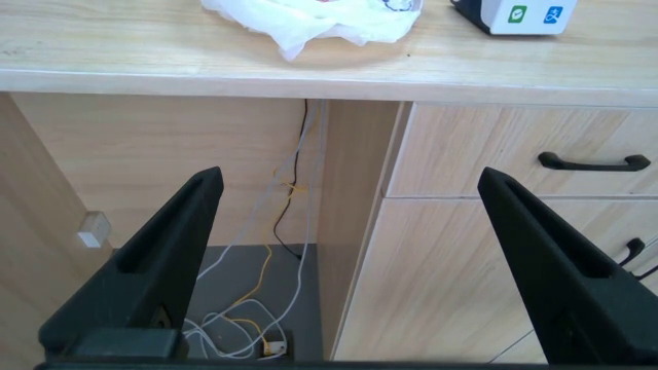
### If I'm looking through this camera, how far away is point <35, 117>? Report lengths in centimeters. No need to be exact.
85 cm.

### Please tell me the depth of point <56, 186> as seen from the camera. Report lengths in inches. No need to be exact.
It's about 38 in away.

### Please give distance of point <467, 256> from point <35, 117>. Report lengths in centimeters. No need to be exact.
Looks like 105 cm.

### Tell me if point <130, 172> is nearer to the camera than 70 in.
yes

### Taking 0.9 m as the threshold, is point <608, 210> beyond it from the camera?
no

